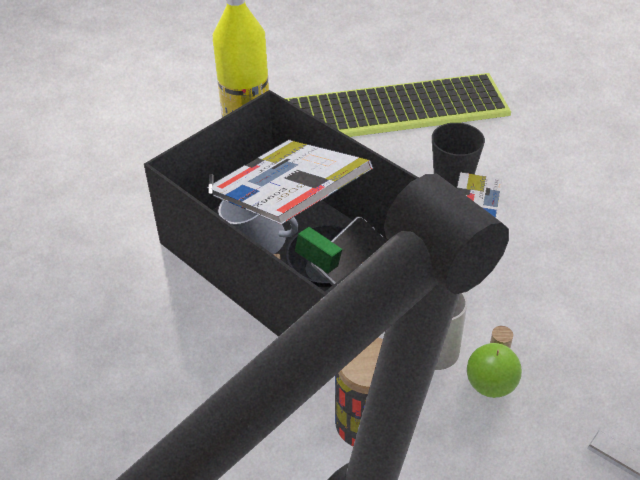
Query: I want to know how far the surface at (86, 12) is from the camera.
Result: 6.4ft
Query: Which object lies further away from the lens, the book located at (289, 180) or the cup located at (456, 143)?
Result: The cup
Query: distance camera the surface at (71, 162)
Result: 5.2ft
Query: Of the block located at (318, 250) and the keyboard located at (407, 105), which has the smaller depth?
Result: The block
